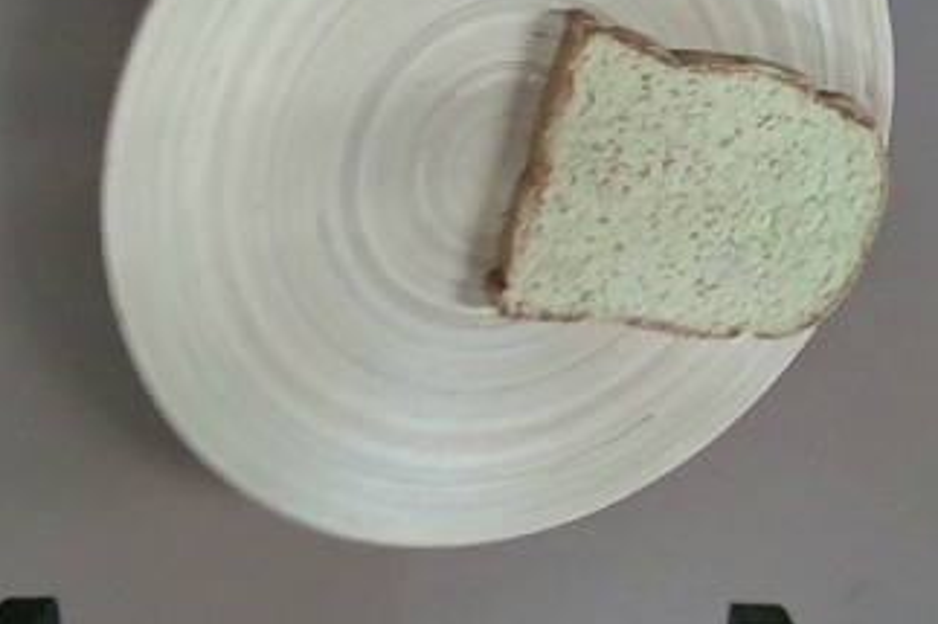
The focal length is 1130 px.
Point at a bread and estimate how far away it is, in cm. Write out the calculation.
Location: (698, 195)
Opposite edges: (663, 328), (737, 57)
Apparent span = sqrt((737 - 663)^2 + (328 - 57)^2) = 281 px
Real span ≈ 11.0 cm
Distance = focal length * real span / apparent span = 1130 * 11.0 / 281 = 44.2 cm
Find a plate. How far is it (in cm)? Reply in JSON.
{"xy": [344, 44], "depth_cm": 37.8}
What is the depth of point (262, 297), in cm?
40.0
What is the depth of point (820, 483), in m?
0.584
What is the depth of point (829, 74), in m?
0.437
